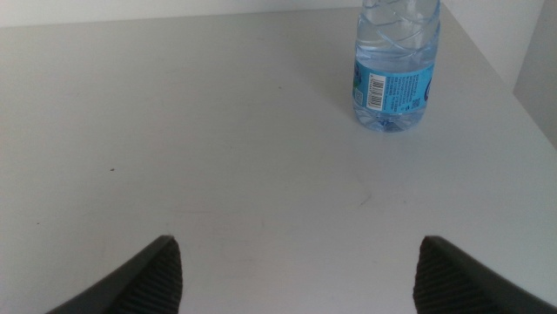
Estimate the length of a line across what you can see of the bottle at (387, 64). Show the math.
Actual size ≈ 6.0 cm
Edges: (355, 62), (433, 67)
Size in pixels = √((433 − 355)² + (67 − 62)²) = 78 px
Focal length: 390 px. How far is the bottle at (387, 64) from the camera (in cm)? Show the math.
Depth = focal length × actual size / size in pixels = 390 × 6.0 / 78 = 30.0 cm
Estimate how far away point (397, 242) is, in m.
0.260
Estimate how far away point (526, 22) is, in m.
0.578
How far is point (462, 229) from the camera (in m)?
0.264
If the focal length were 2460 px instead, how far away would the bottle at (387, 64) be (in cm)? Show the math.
Depth = focal length × actual size / size in pixels = 2460 × 6.0 / 78 = 189.2 cm
